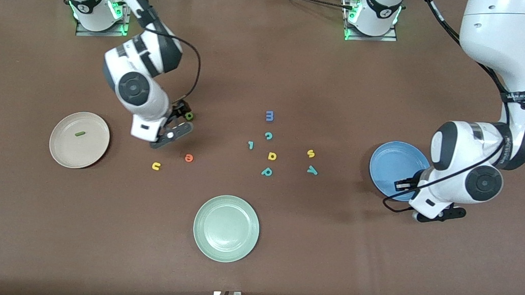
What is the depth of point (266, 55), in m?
1.232
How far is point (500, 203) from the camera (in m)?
1.052
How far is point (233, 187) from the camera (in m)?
1.074
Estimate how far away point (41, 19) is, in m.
1.286
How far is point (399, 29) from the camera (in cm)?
126.9
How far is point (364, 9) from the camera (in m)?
1.191
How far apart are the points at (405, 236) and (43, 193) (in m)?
1.151
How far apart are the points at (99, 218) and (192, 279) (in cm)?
34.6
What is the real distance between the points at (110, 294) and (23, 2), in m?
1.159
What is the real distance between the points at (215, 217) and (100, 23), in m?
0.842
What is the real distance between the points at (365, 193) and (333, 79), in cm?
42.2
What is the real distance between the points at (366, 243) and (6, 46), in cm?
144.3
